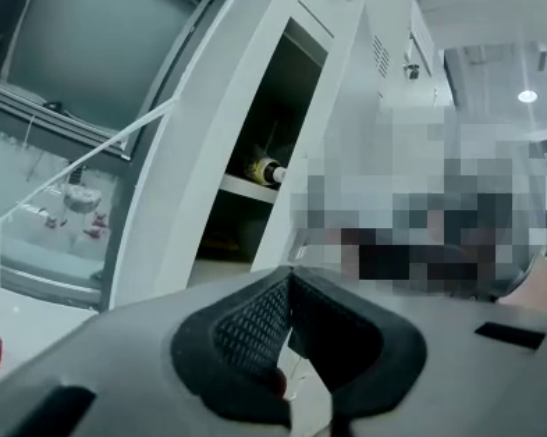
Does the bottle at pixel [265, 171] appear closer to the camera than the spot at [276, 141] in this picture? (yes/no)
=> yes
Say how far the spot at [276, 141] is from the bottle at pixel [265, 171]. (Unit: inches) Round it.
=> That's roughly 8 in.
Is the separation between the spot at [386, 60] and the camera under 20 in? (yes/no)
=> yes
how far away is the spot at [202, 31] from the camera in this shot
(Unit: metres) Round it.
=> 0.63 m, roughly.
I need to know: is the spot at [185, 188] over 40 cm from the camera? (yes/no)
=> no
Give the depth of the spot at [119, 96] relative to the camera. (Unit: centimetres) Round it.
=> Close to 66 cm.
